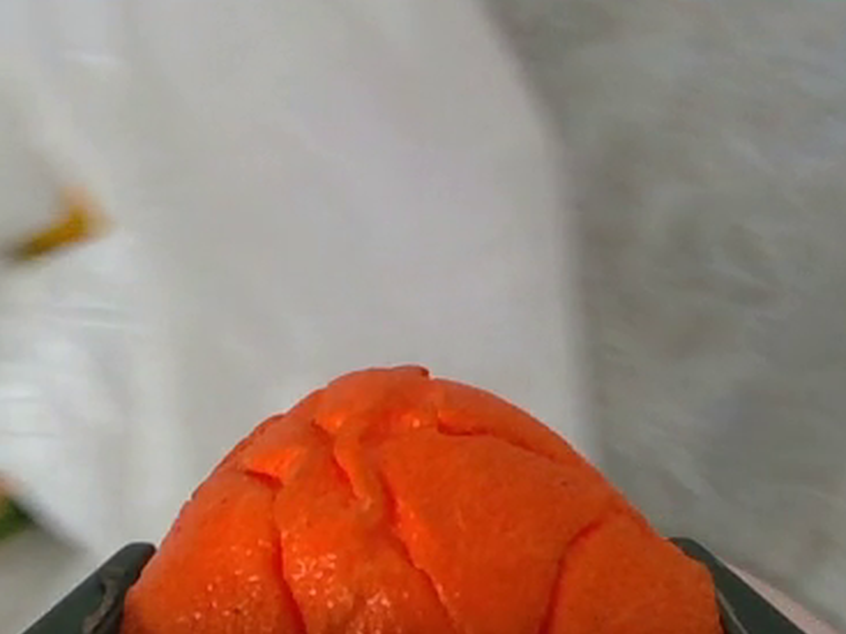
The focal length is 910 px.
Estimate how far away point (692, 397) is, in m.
0.316
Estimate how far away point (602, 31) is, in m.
0.421
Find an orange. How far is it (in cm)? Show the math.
Location: (406, 612)
Endpoints: (130, 591), (713, 591)
Size in pixels = 713 − 130 = 583 px
True size ≈ 5.2 cm
Distance from the camera = focal length × true size / size in pixels = 910 × 5.2 / 583 = 8.1 cm
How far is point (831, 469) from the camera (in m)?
0.290
